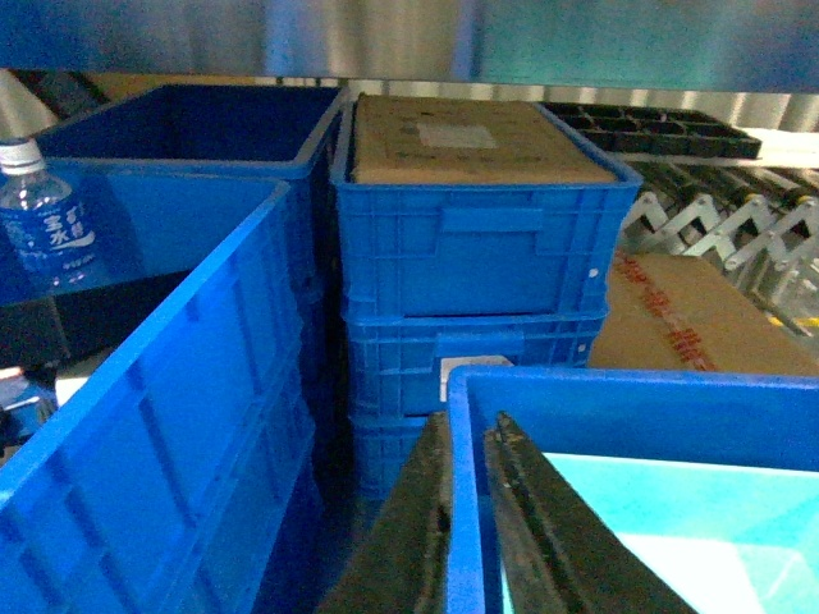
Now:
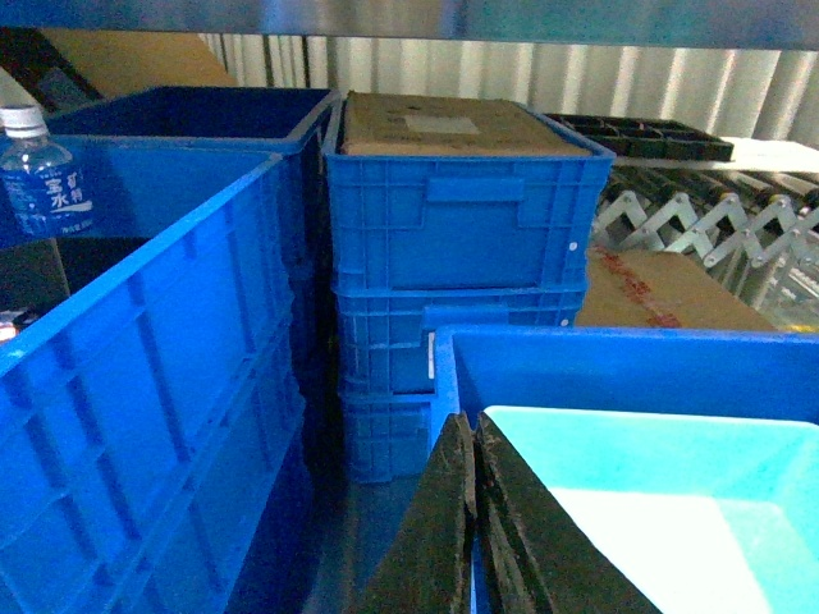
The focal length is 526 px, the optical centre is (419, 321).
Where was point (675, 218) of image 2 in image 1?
[697, 219]
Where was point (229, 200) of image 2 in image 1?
[234, 251]
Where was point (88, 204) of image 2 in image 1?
[90, 236]
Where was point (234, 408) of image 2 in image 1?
[242, 457]
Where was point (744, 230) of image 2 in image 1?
[768, 233]
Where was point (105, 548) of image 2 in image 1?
out of view
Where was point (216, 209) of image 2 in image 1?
[220, 264]
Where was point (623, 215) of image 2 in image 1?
[643, 217]
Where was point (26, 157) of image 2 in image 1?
[24, 194]
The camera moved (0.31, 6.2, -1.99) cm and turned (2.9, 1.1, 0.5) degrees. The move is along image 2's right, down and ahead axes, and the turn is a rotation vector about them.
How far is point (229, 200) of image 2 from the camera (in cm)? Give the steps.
Match in image 1: (234, 251)
Lens distortion: small
With the camera's turn undone = (234, 251) rotated by (-2.9, -1.1, -0.5) degrees = (223, 279)
Disparity in y = 279 − 200 = 79 px
Pixels from centre = 279 − 321 = -42 px
Depth = (focal length × move down − pixels from centre × move ahead) / disparity = (526 × 6.2 − (-42) × (-1.99)) / 79 = (3261.2 − 83.58) / 79 = 3177.62 / 79 = 40.2 cm
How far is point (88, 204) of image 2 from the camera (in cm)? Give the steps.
Match in image 1: (90, 236)
Lens distortion: small
With the camera's turn undone = (90, 236) rotated by (-2.9, -1.1, -0.5) degrees = (77, 265)
Disparity in y = 265 − 204 = 61 px
Pixels from centre = 265 − 321 = -56 px
Depth = (focal length × move down − pixels from centre × move ahead) / disparity = (526 × 6.2 − (-56) × (-1.99)) / 61 = (3261.2 − 111.44) / 61 = 3149.76 / 61 = 51.6 cm
